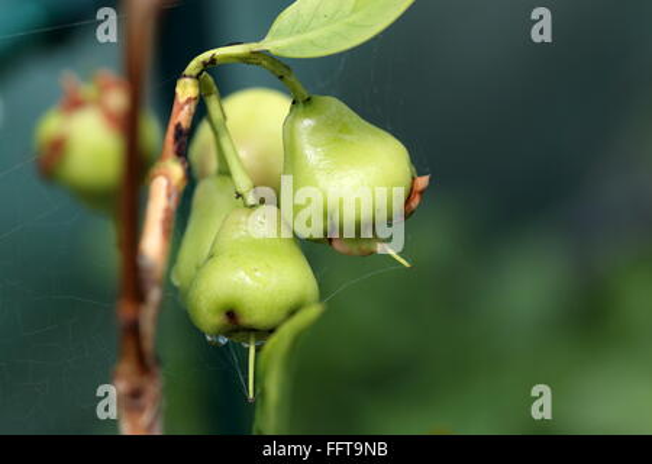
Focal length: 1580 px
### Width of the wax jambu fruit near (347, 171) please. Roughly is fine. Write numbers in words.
four centimetres

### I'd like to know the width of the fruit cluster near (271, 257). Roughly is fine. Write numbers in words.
seven centimetres

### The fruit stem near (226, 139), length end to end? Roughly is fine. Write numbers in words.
four centimetres

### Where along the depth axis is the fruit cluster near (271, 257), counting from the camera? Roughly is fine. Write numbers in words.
forty-three centimetres

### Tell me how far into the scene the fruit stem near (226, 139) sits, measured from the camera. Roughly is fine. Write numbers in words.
forty-four centimetres

